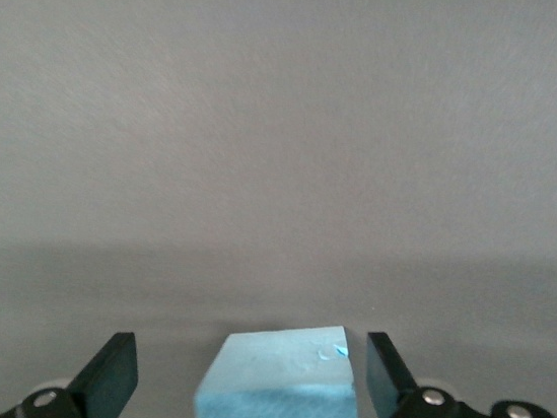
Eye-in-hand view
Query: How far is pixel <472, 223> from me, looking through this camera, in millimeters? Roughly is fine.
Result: 191mm.
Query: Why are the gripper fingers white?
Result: They aren't white; they're black.
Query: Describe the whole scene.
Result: A light blue block sits on a plain grey surface at the bottom of the view, between two black gripper fingers. The fingers are attached with silver screws. The rest of the view is an empty, smooth grey background.
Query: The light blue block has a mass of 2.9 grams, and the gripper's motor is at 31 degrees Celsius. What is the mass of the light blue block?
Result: The light blue block has a mass of 2.9 grams.
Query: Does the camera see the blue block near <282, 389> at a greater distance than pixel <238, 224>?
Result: Nope.
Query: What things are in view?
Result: A light blue block, two black gripper fingers with silver screws, and a plain grey surface.
